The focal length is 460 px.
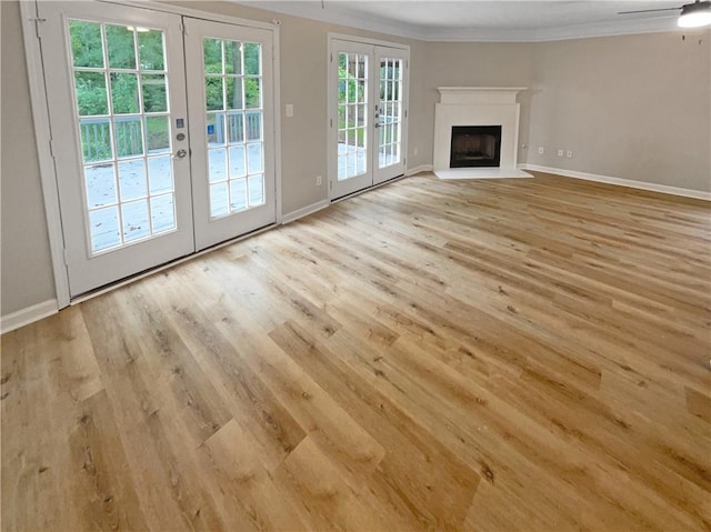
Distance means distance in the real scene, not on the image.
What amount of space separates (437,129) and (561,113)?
2048 mm

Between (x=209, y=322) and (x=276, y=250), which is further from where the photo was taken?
(x=276, y=250)

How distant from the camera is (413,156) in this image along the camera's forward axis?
7770mm

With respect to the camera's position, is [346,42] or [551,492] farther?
[346,42]

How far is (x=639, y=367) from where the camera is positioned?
2.61 metres

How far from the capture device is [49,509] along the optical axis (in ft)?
5.53

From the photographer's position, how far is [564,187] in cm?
701

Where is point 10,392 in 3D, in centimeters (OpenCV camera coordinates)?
(-174, 64, 231)

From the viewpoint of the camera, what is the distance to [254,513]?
169 centimetres

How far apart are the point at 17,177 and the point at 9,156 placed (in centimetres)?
13

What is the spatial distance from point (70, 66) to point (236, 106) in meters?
1.51

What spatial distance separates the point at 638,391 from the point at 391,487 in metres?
1.48

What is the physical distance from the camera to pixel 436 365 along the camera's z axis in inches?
103

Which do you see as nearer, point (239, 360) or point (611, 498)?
point (611, 498)

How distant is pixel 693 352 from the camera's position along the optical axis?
9.04 feet

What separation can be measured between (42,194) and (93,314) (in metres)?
0.84

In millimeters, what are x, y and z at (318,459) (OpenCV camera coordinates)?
(-158, 822, 1943)

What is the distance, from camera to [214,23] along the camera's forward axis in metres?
3.83

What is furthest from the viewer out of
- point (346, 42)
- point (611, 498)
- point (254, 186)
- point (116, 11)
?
point (346, 42)

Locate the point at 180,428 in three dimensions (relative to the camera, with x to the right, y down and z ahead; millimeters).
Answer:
(-804, 745, 2100)

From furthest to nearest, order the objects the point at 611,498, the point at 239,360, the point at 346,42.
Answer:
the point at 346,42
the point at 239,360
the point at 611,498

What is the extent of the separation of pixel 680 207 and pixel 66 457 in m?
6.95

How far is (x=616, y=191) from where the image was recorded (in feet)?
22.1
